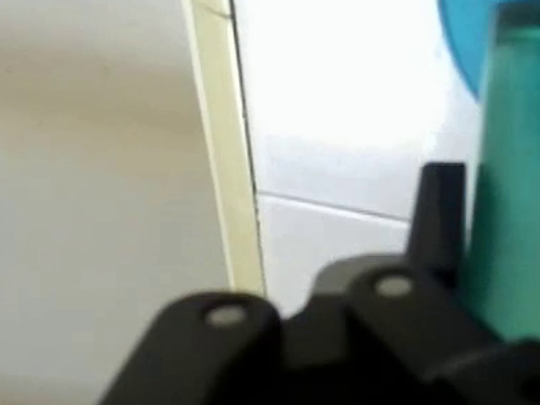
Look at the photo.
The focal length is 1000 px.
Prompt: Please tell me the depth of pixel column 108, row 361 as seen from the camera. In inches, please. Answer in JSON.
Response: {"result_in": 23.2}

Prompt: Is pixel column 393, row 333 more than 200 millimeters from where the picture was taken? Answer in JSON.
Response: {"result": false}

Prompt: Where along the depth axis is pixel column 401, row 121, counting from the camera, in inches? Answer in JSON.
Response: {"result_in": 11.5}

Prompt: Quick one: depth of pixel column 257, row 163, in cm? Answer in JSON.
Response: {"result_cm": 33.1}

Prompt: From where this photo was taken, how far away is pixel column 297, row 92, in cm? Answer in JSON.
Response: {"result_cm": 29.7}

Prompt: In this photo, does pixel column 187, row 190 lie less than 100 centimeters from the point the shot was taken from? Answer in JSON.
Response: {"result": true}

